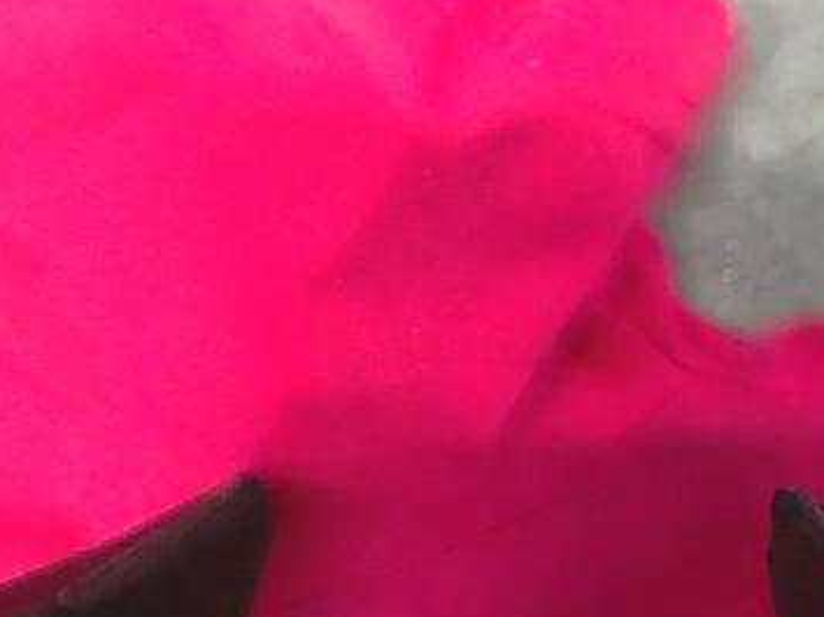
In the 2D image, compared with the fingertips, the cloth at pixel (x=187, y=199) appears higher.
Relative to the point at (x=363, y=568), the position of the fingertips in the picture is higher.
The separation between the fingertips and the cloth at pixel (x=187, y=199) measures 6.9 cm.
